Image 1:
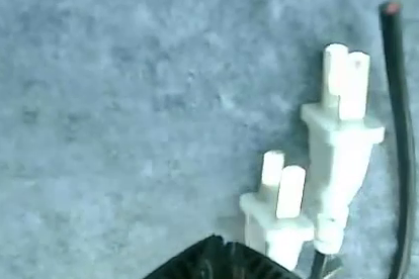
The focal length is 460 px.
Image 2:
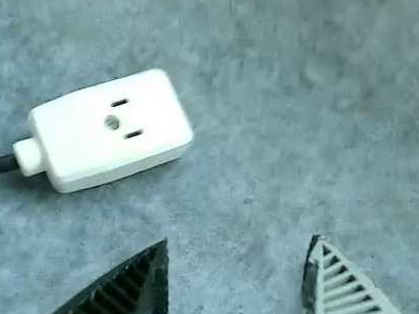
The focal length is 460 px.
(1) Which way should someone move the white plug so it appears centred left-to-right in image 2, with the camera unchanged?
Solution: right
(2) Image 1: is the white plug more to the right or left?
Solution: right
